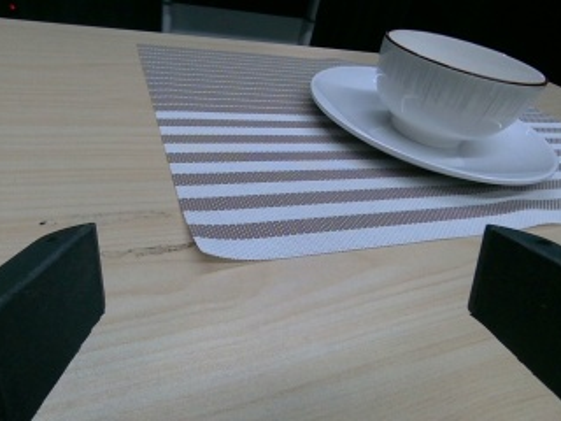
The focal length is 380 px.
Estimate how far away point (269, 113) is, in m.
0.31
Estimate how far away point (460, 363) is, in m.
0.15
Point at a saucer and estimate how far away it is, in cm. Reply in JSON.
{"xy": [511, 158], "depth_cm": 29.7}
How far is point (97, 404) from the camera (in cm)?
11.7
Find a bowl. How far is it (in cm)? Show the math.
Location: (458, 90)
Edges: (377, 73), (520, 113)
Size in the image = sqrt((520 - 377)**2 + (113 - 73)**2) = 148 px
Physical size ~ 9.9 cm
Distance = focal length * physical size / size in the image = 380 * 9.9 / 148 = 25.4 cm
